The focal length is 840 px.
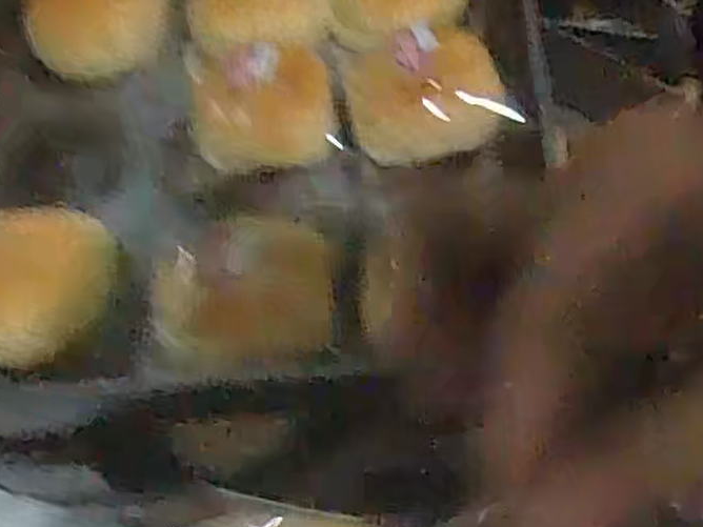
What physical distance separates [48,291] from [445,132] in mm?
249

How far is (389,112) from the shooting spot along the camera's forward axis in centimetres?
51.2

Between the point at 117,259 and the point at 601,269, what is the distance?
1.279 feet

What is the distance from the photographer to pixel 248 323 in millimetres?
445

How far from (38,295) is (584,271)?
1.319ft

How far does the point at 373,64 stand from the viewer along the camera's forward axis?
20.92 inches

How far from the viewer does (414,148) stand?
1.650 feet

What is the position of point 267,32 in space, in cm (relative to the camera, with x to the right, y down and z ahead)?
(-5.3, -14.8, 54.4)

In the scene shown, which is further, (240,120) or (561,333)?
(240,120)

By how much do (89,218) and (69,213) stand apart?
1.2 cm

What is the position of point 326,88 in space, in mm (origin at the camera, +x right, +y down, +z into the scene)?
(-15, -108, 523)

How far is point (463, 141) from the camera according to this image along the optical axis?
1.627 ft

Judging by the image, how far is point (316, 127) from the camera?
0.508m

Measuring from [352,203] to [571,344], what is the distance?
1.165 feet

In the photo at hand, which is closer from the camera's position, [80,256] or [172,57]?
[80,256]

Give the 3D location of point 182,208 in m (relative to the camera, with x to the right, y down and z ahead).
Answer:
(-0.103, -0.033, 0.521)

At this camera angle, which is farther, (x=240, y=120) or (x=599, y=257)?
(x=240, y=120)

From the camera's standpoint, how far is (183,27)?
1.818ft

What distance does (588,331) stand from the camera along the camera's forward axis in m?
0.165

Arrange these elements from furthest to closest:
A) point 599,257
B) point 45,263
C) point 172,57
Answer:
point 172,57
point 45,263
point 599,257

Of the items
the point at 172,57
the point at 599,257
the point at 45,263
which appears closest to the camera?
the point at 599,257

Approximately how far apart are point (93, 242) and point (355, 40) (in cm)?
20.9

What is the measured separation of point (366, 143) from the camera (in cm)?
50.8
